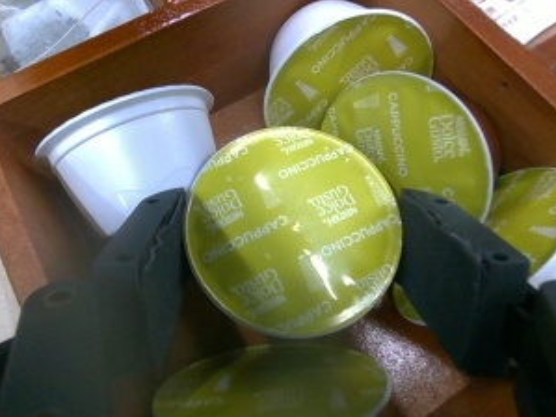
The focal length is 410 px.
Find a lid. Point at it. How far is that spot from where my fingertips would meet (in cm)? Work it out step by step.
Where the fingertips would meet: pixel (287, 216), depth ~ 11.2 cm
Lid: pixel (292, 224), depth ~ 8.2 cm
Ahead = object depth - fingertip depth = 8.2 - 11.2 = -3.0 cm
Right of the fingertips ~ -0.1 cm
Down from the fingertips ~ 0.0 cm
Distance = sqrt(ahead**2 + right**2 + down**2) = sqrt((-3.0)**2 + (-0.1)**2 + 0.0**2) = 3.0 cm
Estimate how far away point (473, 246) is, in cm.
6.7
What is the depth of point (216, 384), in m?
0.094
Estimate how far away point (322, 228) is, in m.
0.082
